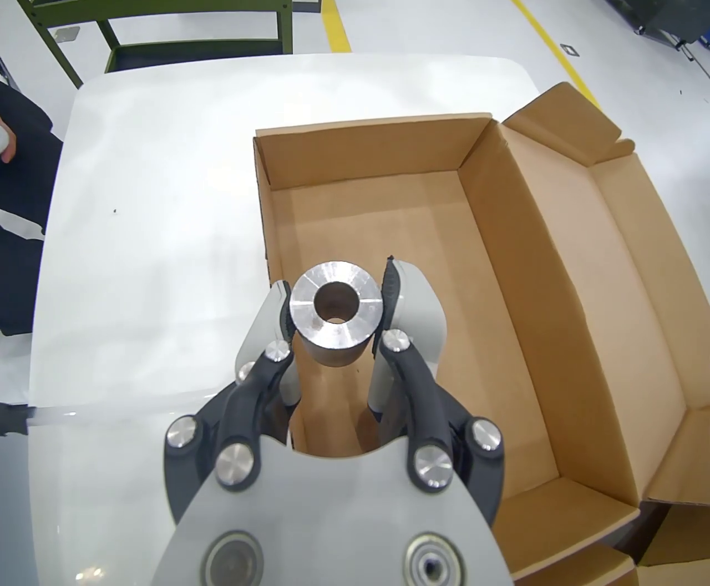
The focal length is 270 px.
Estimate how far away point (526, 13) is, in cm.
152.2
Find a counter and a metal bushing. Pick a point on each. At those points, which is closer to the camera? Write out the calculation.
Counter: pixel (149, 221), depth ≈ 24.5 cm
Metal bushing: pixel (355, 324), depth ≈ 10.6 cm
Compare the depths: 10.6 < 24.5
Closer to the camera: metal bushing
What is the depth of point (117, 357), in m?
0.208
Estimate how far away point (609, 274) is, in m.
0.225
